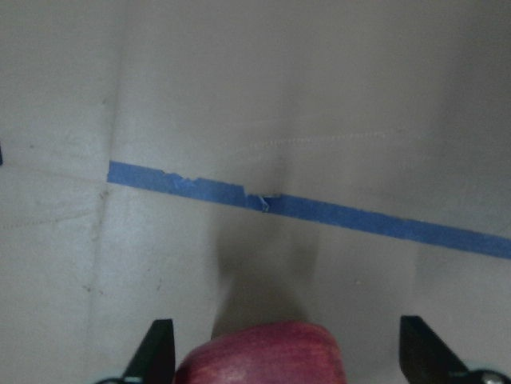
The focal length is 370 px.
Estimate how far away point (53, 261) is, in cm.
17.0
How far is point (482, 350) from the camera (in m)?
0.175
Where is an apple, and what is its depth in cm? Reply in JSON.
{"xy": [286, 352], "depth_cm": 13.9}
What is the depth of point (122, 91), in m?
0.148
